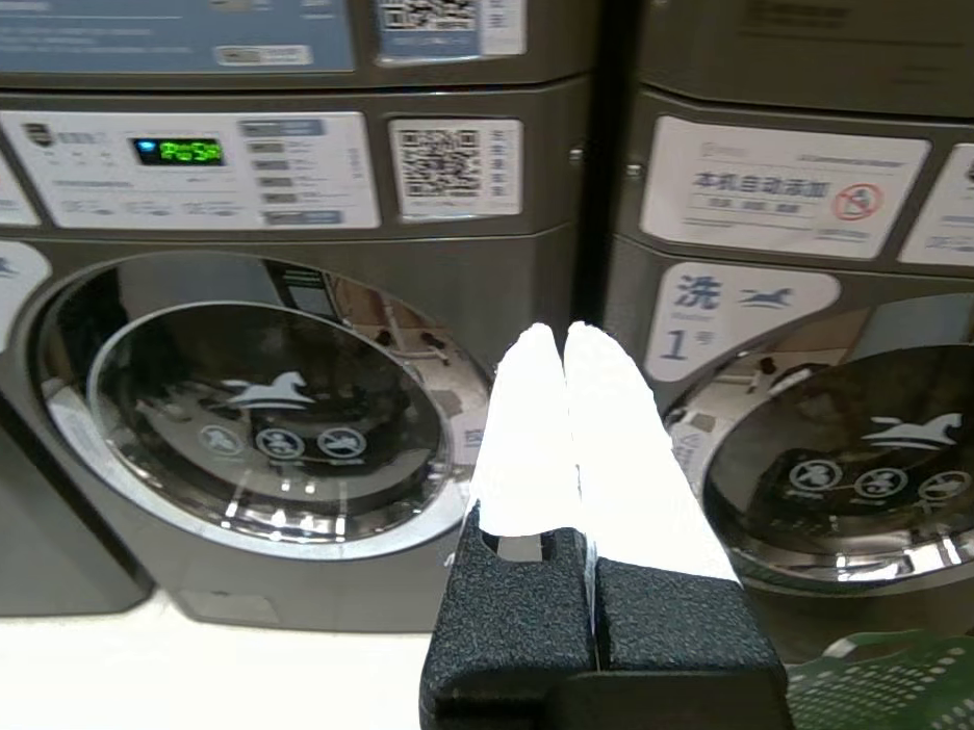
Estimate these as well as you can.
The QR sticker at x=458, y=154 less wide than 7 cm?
nope

